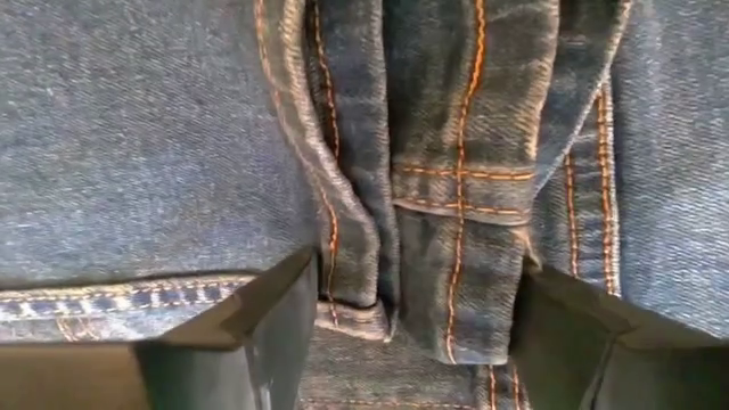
Q1. What depth does the camera see the surface at <455, 172> at? A rough figure will do.
A1. 3 inches.

Q2. Estimate the camera's range to the surface at <660, 70>. A rough figure will do.
A2. 3 inches.

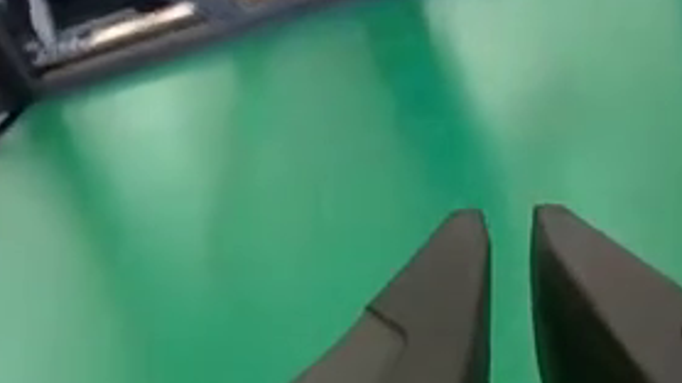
Q3. What depth does the camera see the surface at <523, 244> at? A rough figure will do.
A3. 14 inches.

Q4. Estimate the camera's range to the surface at <190, 160>. A rough figure will do.
A4. 22 inches.

